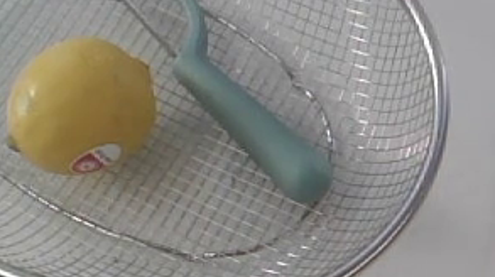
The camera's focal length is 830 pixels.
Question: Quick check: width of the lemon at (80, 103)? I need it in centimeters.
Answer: ~6.3 cm

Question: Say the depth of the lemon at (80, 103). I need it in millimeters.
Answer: ~358 mm

